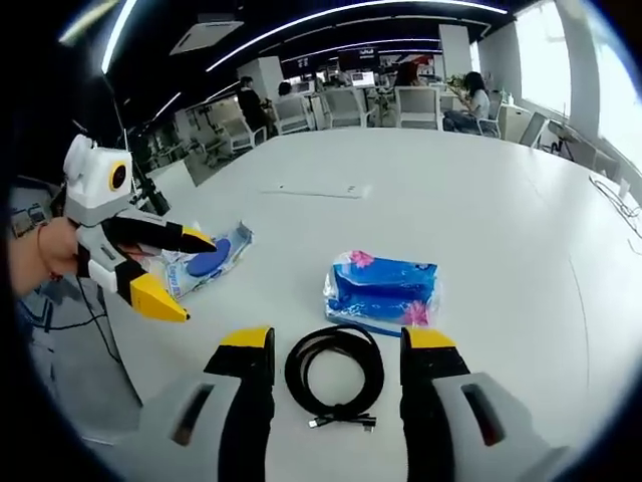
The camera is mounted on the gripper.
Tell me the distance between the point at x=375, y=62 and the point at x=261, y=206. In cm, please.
The distance separating the point at x=375, y=62 and the point at x=261, y=206 is roughly 324 centimetres.

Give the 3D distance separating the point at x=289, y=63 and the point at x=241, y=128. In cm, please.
The point at x=241, y=128 lies at a distance from the point at x=289, y=63 of about 149 centimetres.

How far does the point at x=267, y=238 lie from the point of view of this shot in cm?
The camera is separated from the point at x=267, y=238 by 40 centimetres.

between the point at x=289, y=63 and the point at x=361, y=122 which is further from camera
In terms of distance to the camera, between the point at x=289, y=63 and the point at x=361, y=122 the larger belongs to the point at x=289, y=63.

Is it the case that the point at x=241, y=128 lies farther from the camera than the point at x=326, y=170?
yes

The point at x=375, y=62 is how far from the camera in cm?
The point at x=375, y=62 appears at a camera distance of 235 centimetres.

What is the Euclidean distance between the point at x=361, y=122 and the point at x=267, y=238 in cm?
Going straight from the point at x=361, y=122 to the point at x=267, y=238 covers 221 centimetres.

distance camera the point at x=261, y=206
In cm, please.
From the viewpoint of this photo, the point at x=261, y=206 is 50 centimetres away.

